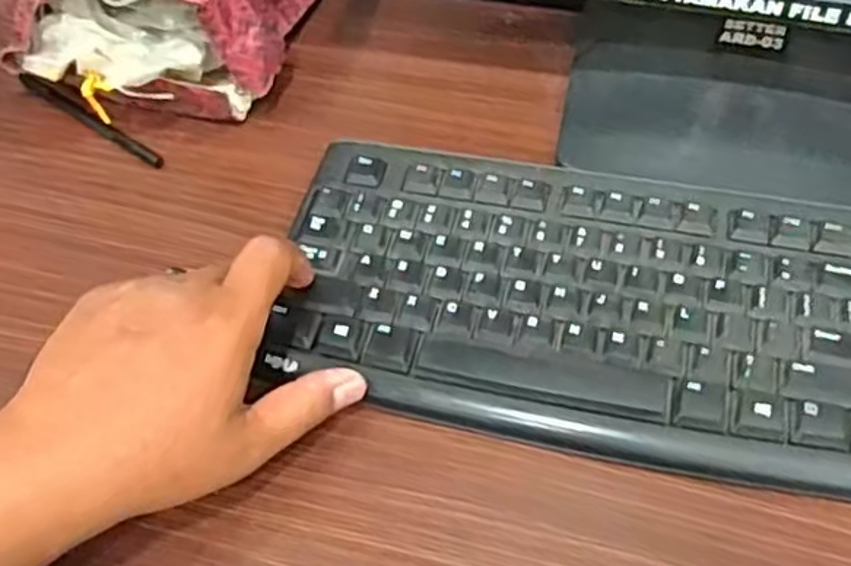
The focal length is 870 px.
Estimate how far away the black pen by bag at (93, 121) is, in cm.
52.7
